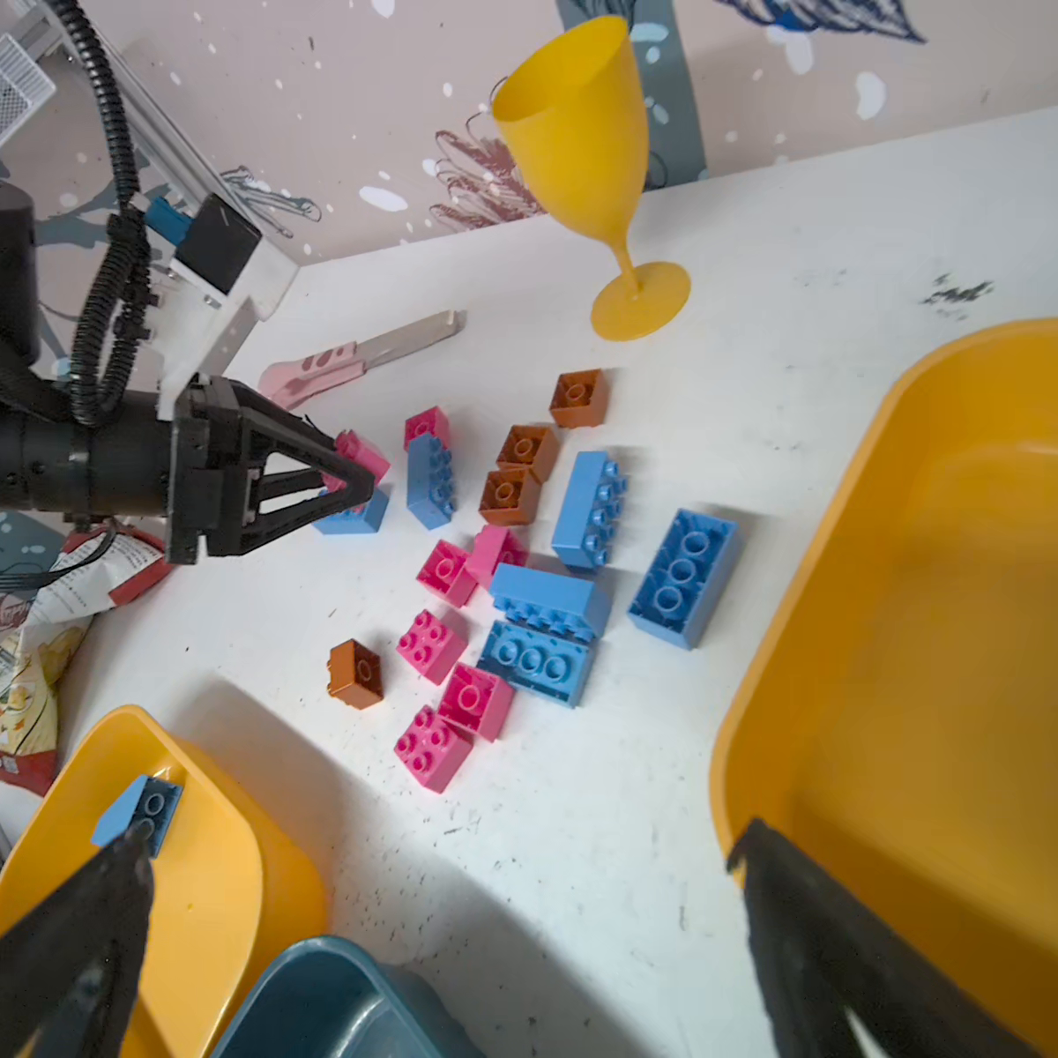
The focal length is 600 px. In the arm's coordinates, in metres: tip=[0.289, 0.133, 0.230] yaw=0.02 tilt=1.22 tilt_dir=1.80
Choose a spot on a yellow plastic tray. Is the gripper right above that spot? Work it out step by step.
Yellow plastic tray: at (1012, 721)
Where the gripper would land: (716, 966)
Gap right in the picture ~ 0.129 m
Gap up in the picture ~ 0.064 m
Picture right, in the arm's axes = (cos(yaw), sin(yaw)) = (cos(0.02), sin(0.02)) = (1.000, 0.020)
Picture up, in the arm's axes = (-sin(yaw), cos(yaw)) = (-0.020, 1.000)
Move = gap right * picture right + gap up * picture up = 0.129 * (1.000, 0.020) + 0.064 * (-0.020, 1.000) = (0.128, 0.067) m
New position = tip + move = (0.289, 0.133) + (0.128, 0.067) = (0.417, 0.200) m
Distance to move = sqrt(0.128**2 + 0.067**2) = 0.144 m
Lined up (within 0.02 m)? 0.144 >= 0.02, so no
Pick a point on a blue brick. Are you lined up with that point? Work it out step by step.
Blue brick: at (689, 570)
Where the gripper would land: (716, 966)
Gap right in the picture ~ 0.036 m (as if seen from straight overhead; perspective puts the point's pixel left of the landing spot)
Gap up in the picture ~ 0.156 m
Picture right, in the arm's axes = (cos(yaw), sin(yaw)) = (cos(0.02), sin(0.02)) = (1.000, 0.020)
Picture up, in the arm's axes = (-sin(yaw), cos(yaw)) = (-0.020, 1.000)
Move = gap right * picture right + gap up * picture up = 0.036 * (1.000, 0.020) + 0.156 * (-0.020, 1.000) = (0.033, 0.157) m
New position = tip + move = (0.289, 0.133) + (0.033, 0.157) = (0.322, 0.290) m
Distance to move = sqrt(0.033**2 + 0.157**2) = 0.160 m
Lined up (within 0.02 m)? 0.160 >= 0.02, so no
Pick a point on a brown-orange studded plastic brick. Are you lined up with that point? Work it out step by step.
Brown-orange studded plastic brick: at (354, 666)
Where the gripper would land: (716, 966)
Gap right in the picture ~ -0.175 m
Gap up in the picture ~ 0.156 m
Picture right, in the arm's axes = (cos(yaw), sin(yaw)) = (cos(0.02), sin(0.02)) = (1.000, 0.020)
Picture up, in the arm's axes = (-sin(yaw), cos(yaw)) = (-0.020, 1.000)
Move = gap right * picture right + gap up * picture up = -0.175 * (1.000, 0.020) + 0.156 * (-0.020, 1.000) = (-0.178, 0.152) m
New position = tip + move = (0.289, 0.133) + (-0.178, 0.152) = (0.111, 0.285) m
Distance to move = sqrt((-0.178)**2 + 0.152**2) = 0.234 m
Lined up (within 0.02 m)? 0.234 >= 0.02, so no
